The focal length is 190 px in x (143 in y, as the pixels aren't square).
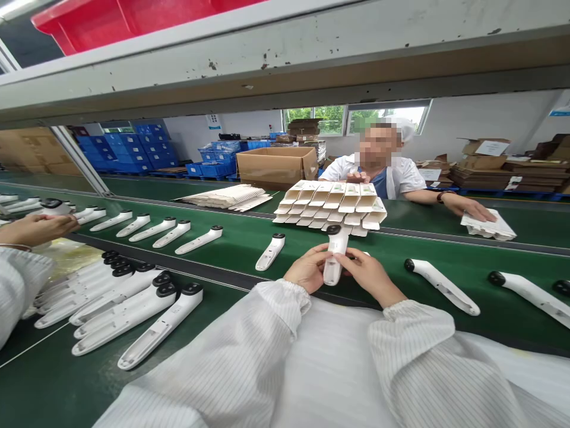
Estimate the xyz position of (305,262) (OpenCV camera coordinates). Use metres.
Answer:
(0.037, 0.116, 0.336)

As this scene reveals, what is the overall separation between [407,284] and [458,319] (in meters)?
0.101

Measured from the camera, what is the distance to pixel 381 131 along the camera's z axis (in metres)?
0.789

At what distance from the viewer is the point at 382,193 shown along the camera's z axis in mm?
935

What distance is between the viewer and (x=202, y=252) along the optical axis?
0.535m

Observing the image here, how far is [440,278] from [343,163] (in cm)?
79.1

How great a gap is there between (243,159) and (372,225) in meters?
0.875

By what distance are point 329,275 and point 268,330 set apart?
159mm

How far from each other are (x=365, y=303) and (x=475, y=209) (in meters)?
0.590

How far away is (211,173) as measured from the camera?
4057 millimetres

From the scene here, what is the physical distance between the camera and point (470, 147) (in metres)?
2.627

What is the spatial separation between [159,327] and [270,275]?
21.8 cm

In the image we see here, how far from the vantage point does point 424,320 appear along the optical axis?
22.7 centimetres

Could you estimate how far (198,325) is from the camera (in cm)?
34.1

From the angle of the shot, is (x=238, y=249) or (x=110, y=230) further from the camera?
(x=110, y=230)

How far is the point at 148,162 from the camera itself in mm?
4817

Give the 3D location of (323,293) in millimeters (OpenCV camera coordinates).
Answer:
(76, 211, 371)

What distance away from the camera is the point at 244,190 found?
87.1 centimetres

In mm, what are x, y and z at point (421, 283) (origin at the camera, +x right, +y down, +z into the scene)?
(301, 203, 393)
